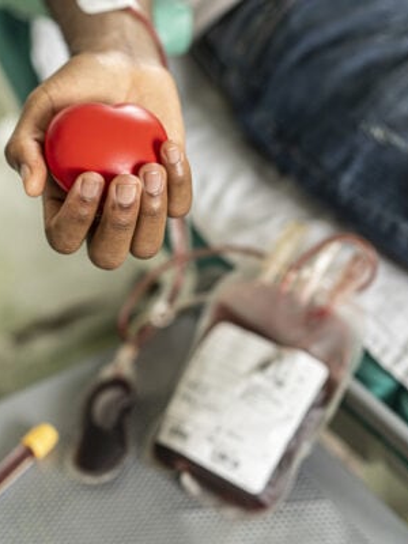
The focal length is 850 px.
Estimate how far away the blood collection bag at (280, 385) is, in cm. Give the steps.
Edge pixels: (337, 233), (228, 512)
Actual size ≈ 26.4 cm
Size in the image = sqrt((337 - 228)^2 + (512 - 233)^2) = 300 px
Distance from the camera = focal length * actual size / size in the image = 850 * 26.4 / 300 = 74.8 cm
